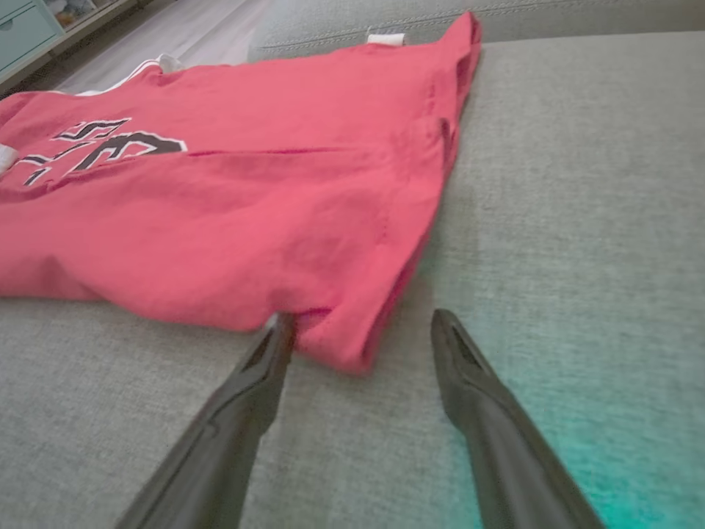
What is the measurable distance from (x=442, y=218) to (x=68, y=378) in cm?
13.9

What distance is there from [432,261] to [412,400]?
1.80 inches

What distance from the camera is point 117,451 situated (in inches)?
3.90

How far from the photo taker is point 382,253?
0.11 metres

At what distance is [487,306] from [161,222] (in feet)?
0.42

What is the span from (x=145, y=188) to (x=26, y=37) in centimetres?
233.0

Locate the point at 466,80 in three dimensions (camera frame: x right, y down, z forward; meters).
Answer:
(0.057, -0.092, 0.188)

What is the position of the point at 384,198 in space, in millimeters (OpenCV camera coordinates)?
(11, -23, 128)

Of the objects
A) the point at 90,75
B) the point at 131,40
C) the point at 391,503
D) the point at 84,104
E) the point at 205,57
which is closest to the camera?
the point at 391,503

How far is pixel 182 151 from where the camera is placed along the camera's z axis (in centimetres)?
19.2

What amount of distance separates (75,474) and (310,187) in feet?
0.40

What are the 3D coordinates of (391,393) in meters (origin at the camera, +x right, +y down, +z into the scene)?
(0.010, 0.034, 0.093)

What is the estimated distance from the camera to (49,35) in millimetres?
1794

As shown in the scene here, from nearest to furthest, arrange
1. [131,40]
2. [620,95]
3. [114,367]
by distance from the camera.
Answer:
1. [114,367]
2. [620,95]
3. [131,40]

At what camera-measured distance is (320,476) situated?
0.275ft

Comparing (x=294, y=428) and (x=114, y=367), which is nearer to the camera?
(x=294, y=428)

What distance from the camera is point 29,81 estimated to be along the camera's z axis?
6.217 ft

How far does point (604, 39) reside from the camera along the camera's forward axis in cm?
21.0

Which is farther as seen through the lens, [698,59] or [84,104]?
[84,104]

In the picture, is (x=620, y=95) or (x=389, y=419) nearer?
(x=389, y=419)

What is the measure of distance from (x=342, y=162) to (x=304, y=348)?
81 mm

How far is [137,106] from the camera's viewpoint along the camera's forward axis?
0.875ft

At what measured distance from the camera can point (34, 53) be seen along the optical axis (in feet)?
5.72
